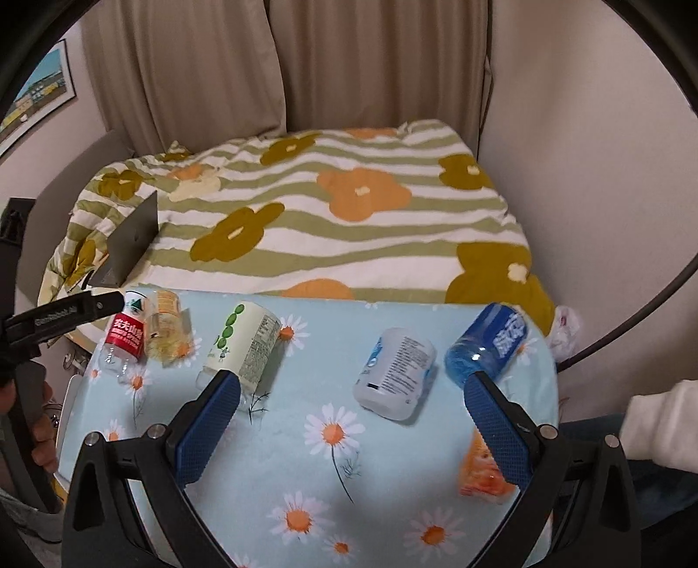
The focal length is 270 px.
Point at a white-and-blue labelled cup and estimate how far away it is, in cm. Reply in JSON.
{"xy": [395, 368], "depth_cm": 22.7}
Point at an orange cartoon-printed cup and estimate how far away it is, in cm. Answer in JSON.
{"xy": [481, 467], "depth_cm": 17.5}
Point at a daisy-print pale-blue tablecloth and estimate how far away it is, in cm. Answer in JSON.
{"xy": [392, 459], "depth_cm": 23.1}
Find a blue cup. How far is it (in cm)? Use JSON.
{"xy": [488, 344], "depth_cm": 23.1}
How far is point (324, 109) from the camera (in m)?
1.129
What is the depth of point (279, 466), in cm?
23.0
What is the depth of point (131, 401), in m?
0.263
